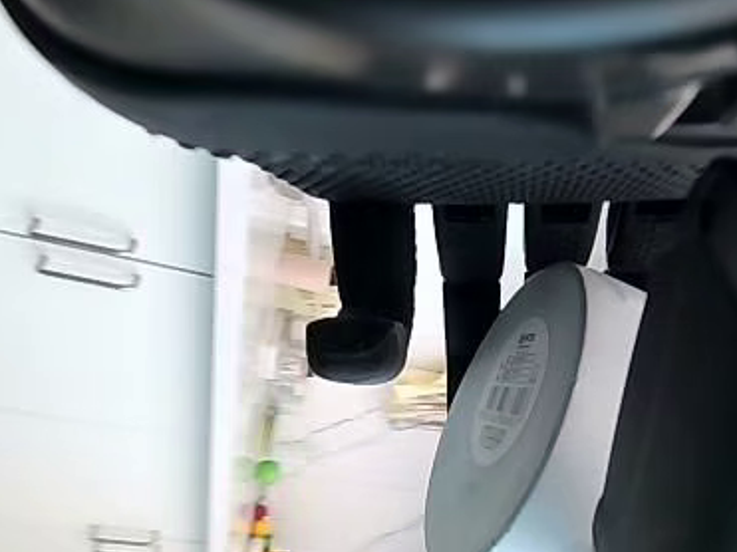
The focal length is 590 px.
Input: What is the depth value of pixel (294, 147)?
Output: 6.8cm
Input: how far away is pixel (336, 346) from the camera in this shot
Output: 13.7cm
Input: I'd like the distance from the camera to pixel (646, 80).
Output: 4.7cm
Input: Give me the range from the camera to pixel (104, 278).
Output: 103.7cm
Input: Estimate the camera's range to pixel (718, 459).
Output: 4.4cm
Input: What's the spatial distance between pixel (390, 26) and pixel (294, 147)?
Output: 2.2cm
